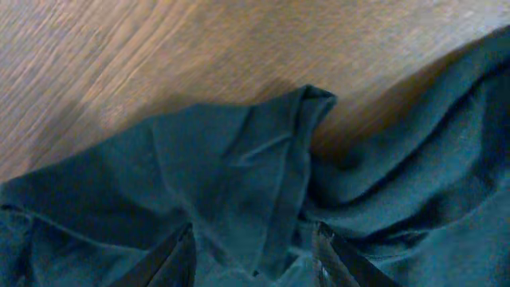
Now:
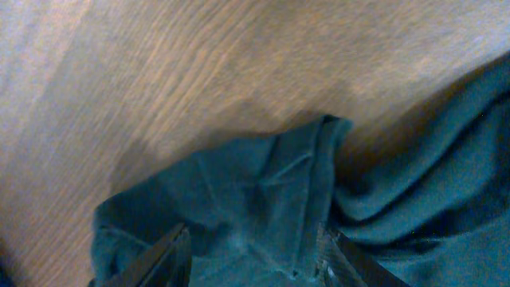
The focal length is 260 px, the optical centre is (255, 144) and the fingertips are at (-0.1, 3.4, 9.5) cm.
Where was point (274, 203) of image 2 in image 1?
[241, 189]
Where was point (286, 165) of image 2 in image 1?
[260, 142]
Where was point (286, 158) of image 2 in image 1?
[261, 133]
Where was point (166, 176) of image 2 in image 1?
[109, 146]
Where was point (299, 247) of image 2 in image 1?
[264, 243]
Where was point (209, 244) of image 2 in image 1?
[156, 233]
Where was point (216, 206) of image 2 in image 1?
[167, 188]
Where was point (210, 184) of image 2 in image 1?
[163, 159]
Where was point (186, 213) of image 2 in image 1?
[129, 194]
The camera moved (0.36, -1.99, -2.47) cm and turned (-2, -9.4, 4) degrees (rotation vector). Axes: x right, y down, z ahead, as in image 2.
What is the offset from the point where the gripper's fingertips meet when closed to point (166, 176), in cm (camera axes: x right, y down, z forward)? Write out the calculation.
Same point in image 1: (109, 146)
Lens distortion: small
Without the rotation = (109, 146) rotated by (2, 9.4, -4) degrees = (161, 145)
Shift in y = 145 - 176 = -31 px
Pixels from centre = 145 - 144 = 1 px
Depth = (focal length * move down - pixels from centre * move ahead) / shift = (260 * (-1.99) - 1 * (-2.47)) / (-31) = (-517.4 - (-2.47)) / (-31) = -514.93 / (-31) = 16.6 cm
Right of the camera = (x - centre x) * depth / focal length = (166 - 255) * 16.6 / 260 = -5.7 cm
Down from the camera = (y - centre y) * depth / focal length = (176 - 144) * 16.6 / 260 = 2.0 cm
From the fingertips = (right, down, depth) - fingertips = (-5.7, 2.0, 16.6) - (-0.1, 3.4, 9.5) = (-5.6, -1.4, 7.1) cm
Between the fingers? no
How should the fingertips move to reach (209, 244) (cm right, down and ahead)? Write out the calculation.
Same point in image 1: (156, 233)
Lens distortion: small
Without the rotation = (156, 233) rotated by (2, 9.4, -4) degrees = (209, 224)
Shift in y = 224 - 244 = -20 px
Pixels from centre = 224 - 144 = 80 px
Depth = (focal length * move down - pixels from centre * move ahead) / shift = (260 * (-1.99) - 80 * (-2.47)) / (-20) = (-517.4 - (-197.6)) / (-20) = -319.8 / (-20) = 16.0 cm
Right of the camera = (x - centre x) * depth / focal length = (209 - 255) * 16.0 / 260 = -2.8 cm
Down from the camera = (y - centre y) * depth / focal length = (244 - 144) * 16.0 / 260 = 6.2 cm
From the fingertips = (right, down, depth) - fingertips = (-2.8, 6.2, 16.0) - (-0.1, 3.4, 9.5) = (-2.7, 2.8, 6.5) cm
Between the fingers? no
